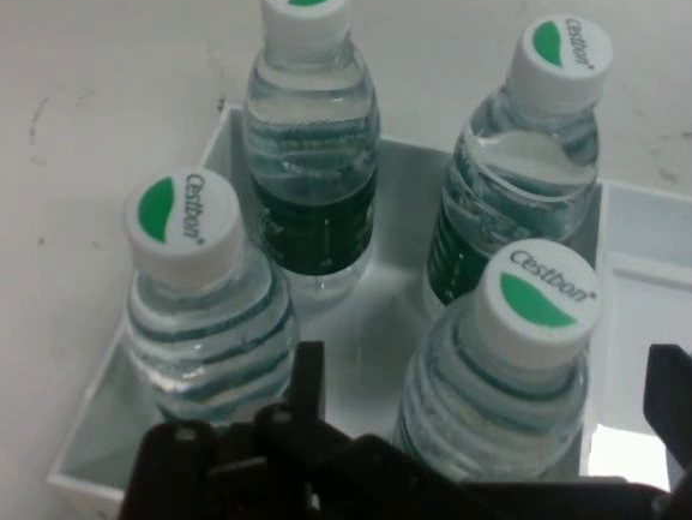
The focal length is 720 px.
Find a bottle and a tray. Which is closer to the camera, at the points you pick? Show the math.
Bottle: pixel (212, 333), depth ≈ 22.7 cm
Tray: pixel (372, 330), depth ≈ 39.3 cm
Depths: 22.7 < 39.3
Closer: bottle
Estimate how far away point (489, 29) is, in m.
0.534
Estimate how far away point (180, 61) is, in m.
0.502
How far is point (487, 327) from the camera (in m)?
0.199
